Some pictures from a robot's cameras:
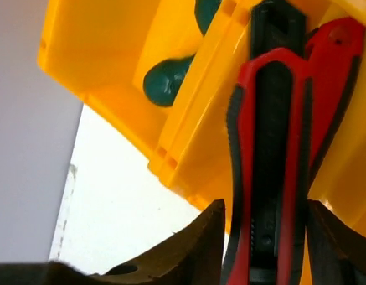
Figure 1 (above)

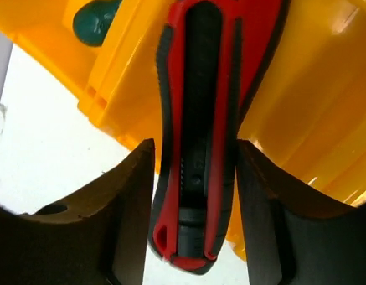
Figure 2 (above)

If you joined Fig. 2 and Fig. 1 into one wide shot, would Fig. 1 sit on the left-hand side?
Yes
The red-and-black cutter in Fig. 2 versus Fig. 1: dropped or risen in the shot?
Risen
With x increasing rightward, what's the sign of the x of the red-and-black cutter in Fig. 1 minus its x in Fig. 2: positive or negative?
Positive
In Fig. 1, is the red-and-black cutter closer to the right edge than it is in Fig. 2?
Yes
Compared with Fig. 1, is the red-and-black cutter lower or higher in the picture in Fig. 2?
Higher
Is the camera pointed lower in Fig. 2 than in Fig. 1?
Yes
